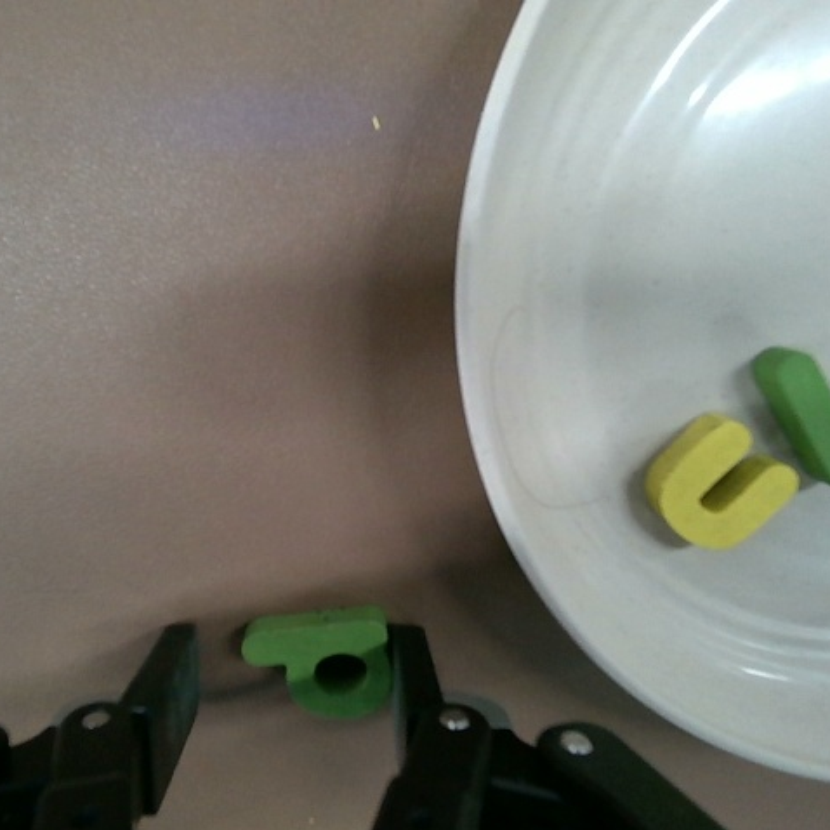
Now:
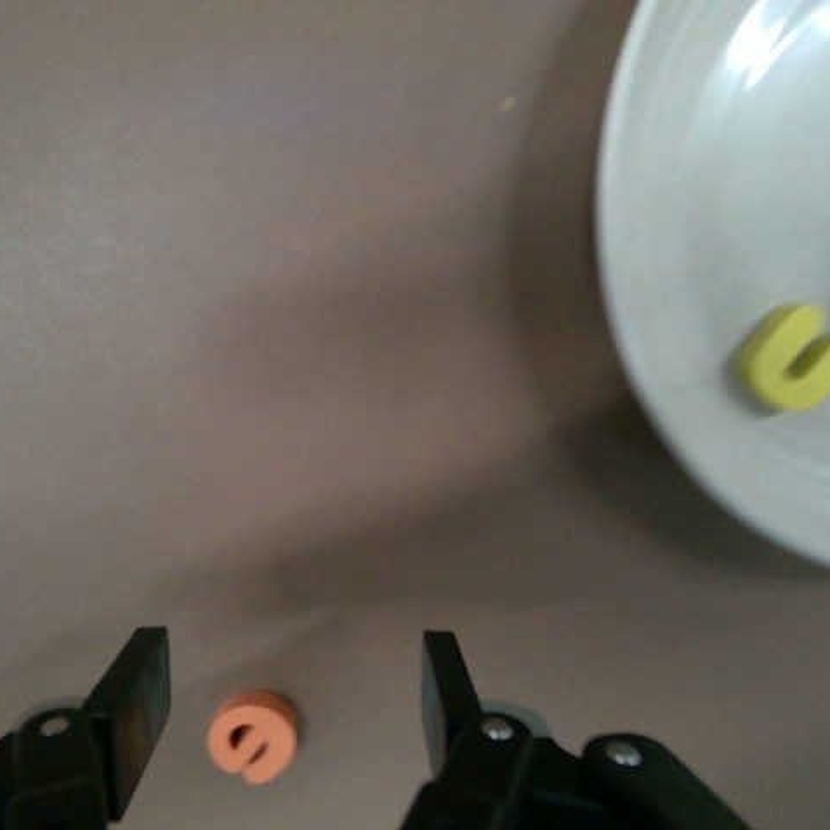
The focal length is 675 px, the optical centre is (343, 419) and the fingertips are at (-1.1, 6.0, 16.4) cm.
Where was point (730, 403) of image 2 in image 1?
[633, 528]
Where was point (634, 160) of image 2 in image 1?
[525, 209]
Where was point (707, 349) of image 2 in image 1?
[611, 456]
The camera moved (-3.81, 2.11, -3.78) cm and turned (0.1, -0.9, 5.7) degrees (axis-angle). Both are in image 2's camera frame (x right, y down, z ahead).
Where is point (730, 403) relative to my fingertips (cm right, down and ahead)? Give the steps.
Match in image 1: (633, 528)
Lens distortion: small
Without the rotation = (633, 528) rotated by (-0.1, 0.9, -5.7) degrees = (655, 500)
Disparity in y = 500 − 403 = 97 px
Pixels from centre = 500 − 419 = 81 px
Depth = (focal length × move down − pixels from centre × move ahead) / disparity = (675 × 2.11 − 81 × (-3.78)) / 97 = (1424.25 − (-306.18)) / 97 = 1730.43 / 97 = 17.8 cm
Right of the camera = (x − centre x) × depth / focal length = (730 − 343) × 17.8 / 675 = 10.2 cm
Down from the camera = (y − centre y) × depth / focal length = (403 − 419) × 17.8 / 675 = -0.4 cm
From the fingertips = (right, down, depth) − fingertips = (10.2, -0.4, 17.8) − (-1.1, 6.0, 16.4) = (11.3, -6.4, 1.4) cm
If I closed now, would that point be between the fingertips? no
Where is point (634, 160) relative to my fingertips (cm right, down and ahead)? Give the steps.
Match in image 1: (525, 209)
Lens distortion: small
Without the rotation = (525, 209) rotated by (-0.1, 0.9, -5.7) degrees = (514, 192)
Disparity in x = 514 − 634 = -120 px
Pixels from centre = 514 − 343 = 171 px
Depth = (focal length × move right − pixels from centre × move ahead) / disparity = (675 × (-3.81) − 171 × (-3.78)) / (-120) = (-2571.75 − (-646.38)) / (-120) = -1925.37 / (-120) = 16.0 cm
Right of the camera = (x − centre x) × depth / focal length = (634 − 343) × 16.0 / 675 = 6.9 cm
Down from the camera = (y − centre y) × depth / focal length = (160 − 419) × 16.0 / 675 = -6.1 cm
From the fingertips = (right, down, depth) − fingertips = (6.9, -6.1, 16.0) − (-1.1, 6.0, 16.4) = (8.0, -12.1, -0.4) cm
If I closed now, would that point be between the fingertips? no
